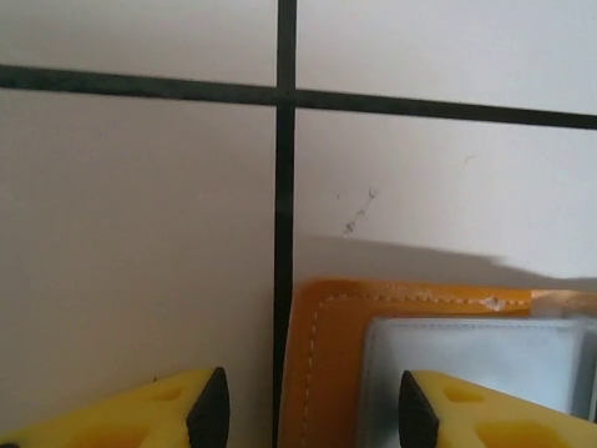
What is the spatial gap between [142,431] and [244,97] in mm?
60

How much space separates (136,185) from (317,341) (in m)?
0.044

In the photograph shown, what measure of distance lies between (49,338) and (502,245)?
100 mm

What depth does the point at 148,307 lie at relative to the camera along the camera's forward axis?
0.092 m

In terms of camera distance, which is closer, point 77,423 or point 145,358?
point 77,423

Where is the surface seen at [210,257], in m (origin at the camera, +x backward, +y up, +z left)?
(-0.095, -0.006, 0.017)

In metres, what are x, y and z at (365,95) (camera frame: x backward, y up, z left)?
(-0.103, 0.027, -0.014)

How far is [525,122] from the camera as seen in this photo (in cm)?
11.8

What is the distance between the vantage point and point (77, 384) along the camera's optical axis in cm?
8.9

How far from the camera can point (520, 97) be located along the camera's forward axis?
11.7 cm

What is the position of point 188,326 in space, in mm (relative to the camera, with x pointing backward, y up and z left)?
(-94, -19, 21)

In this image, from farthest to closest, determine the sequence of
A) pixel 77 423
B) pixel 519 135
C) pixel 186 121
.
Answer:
pixel 519 135 → pixel 186 121 → pixel 77 423

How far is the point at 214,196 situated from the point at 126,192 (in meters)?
0.016

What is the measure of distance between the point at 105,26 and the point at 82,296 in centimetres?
4.7

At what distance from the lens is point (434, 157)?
0.360 feet

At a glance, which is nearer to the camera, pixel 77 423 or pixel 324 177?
pixel 77 423

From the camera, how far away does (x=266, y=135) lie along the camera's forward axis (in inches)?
3.78

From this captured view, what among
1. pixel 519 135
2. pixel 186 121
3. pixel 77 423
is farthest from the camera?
pixel 519 135

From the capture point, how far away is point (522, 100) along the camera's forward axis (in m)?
0.117

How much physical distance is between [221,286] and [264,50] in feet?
0.152

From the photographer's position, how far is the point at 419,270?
0.111 metres

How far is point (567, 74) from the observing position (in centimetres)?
12.1
